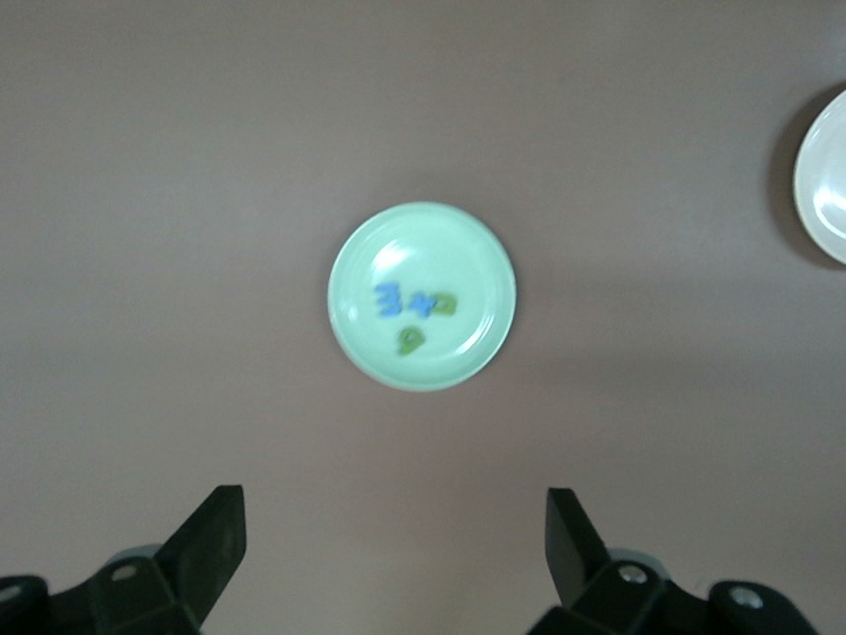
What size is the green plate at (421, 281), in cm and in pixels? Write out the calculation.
Real size ≈ 20.2 cm
Edge pixels: (421, 203), (421, 390)
Size in pixels = 390 - 203 = 187 px
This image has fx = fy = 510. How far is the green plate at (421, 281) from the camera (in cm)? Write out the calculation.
Distance from the camera = focal length × real size / size in pixels = 510 × 20.2 / 187 = 55.1 cm
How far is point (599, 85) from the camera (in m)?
0.536
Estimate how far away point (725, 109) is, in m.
0.534
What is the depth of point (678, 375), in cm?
57.6
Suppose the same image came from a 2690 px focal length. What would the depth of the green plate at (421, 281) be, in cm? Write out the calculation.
Distance from the camera = focal length × real size / size in pixels = 2690 × 20.2 / 187 = 290.6 cm
